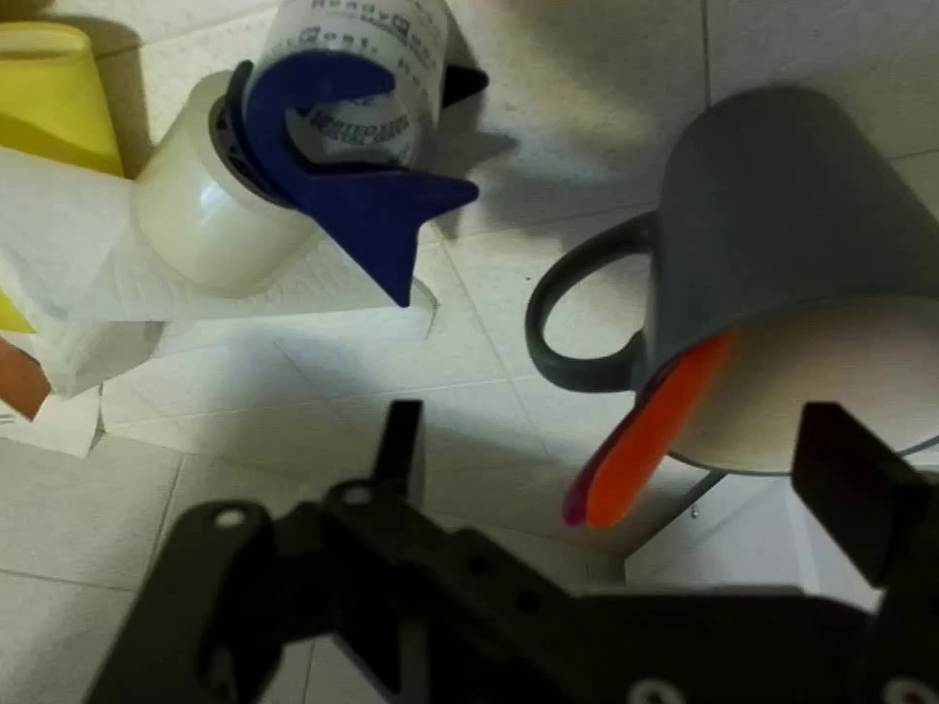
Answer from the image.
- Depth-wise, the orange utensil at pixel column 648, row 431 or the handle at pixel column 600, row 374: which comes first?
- the orange utensil
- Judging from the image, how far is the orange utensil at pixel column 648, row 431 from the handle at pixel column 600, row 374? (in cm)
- roughly 4.7cm
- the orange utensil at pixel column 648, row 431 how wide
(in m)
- roughly 0.012m
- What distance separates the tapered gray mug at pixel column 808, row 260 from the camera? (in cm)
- roughly 17.0cm
